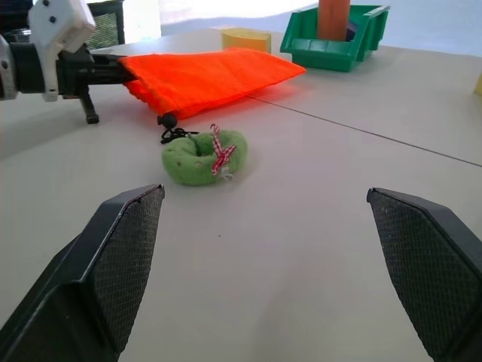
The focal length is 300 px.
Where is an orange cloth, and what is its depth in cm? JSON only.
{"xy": [183, 84], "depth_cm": 33.0}
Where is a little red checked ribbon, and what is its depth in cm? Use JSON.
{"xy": [223, 154], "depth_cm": 22.4}
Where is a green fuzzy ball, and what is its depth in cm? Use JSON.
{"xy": [190, 169], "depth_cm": 22.2}
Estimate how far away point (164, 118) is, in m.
0.30
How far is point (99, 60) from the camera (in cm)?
32.3
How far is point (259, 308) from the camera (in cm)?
14.4
